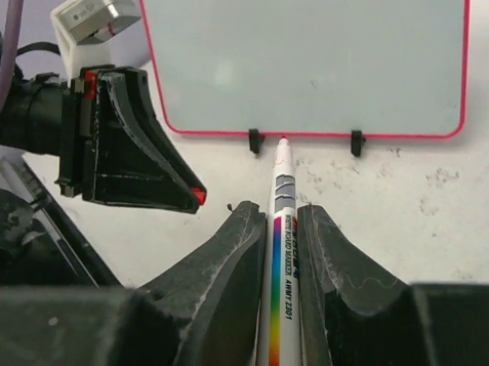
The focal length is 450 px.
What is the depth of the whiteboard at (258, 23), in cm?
57.6
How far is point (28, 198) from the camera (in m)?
0.684
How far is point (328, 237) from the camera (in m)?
0.106
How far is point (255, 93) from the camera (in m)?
0.598
